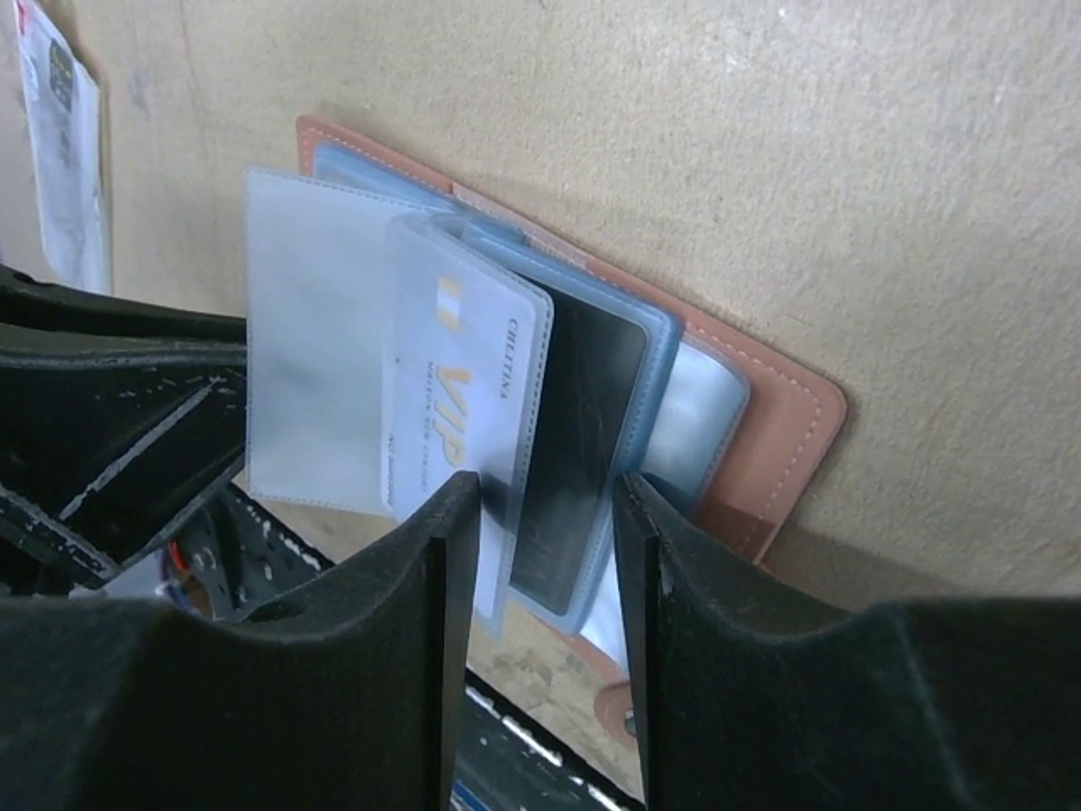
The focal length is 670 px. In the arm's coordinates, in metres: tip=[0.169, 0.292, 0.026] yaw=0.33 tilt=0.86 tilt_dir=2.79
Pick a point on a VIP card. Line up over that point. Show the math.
VIP card: pixel (453, 397)
Going straight down, the gripper lands at: (546, 484)
Gap right in the image ≈ -0.021 m
Gap up in the image ≈ 0.018 m
Image right, in the arm's axes = (cos(yaw), sin(yaw)) = (cos(0.33), sin(0.33)) = (0.946, 0.324)
Image up, in the arm's axes = (-sin(yaw), cos(yaw)) = (-0.324, 0.946)
Move = gap right · image right + gap up · image up = -0.021 · (0.946, 0.324) + 0.018 · (-0.324, 0.946) = (-0.026, 0.010) m
Goal = tip + move = (0.169, 0.292) + (-0.026, 0.010) = (0.143, 0.302) m
Length of the move = √((-0.026)² + 0.010²) = 0.028 m
Lined up already (within 0.02 m)? 0.028 ≥ 0.02, so no
